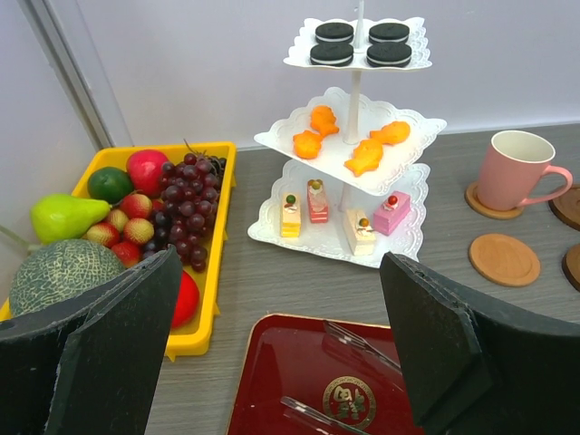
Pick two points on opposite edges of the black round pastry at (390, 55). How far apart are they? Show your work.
Real span ≈ 4.3 cm
Opposite edges: (367, 55), (410, 55)
Span in pixels = 410 − 367 = 43 px
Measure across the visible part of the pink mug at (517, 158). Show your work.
Real span ≈ 11.3 cm
Opposite edges: (511, 131), (529, 204)
Span in pixels = √((529 − 511)² + (204 − 131)²) = 75 px
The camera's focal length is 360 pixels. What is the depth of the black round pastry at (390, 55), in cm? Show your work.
Distance = focal length × real span / span in pixels = 360 × 4.3 / 43 = 36.0 cm
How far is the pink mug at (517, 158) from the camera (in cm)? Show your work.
Distance = focal length × real span / span in pixels = 360 × 11.3 / 75 = 54.2 cm
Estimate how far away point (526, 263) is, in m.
0.482
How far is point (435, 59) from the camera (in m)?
0.644
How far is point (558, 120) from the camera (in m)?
0.751
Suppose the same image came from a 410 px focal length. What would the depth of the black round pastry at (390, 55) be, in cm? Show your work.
Distance = focal length × real span / span in pixels = 410 × 4.3 / 43 = 41.0 cm
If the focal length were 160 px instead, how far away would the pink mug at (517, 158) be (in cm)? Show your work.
Distance = focal length × real span / span in pixels = 160 × 11.3 / 75 = 24.1 cm
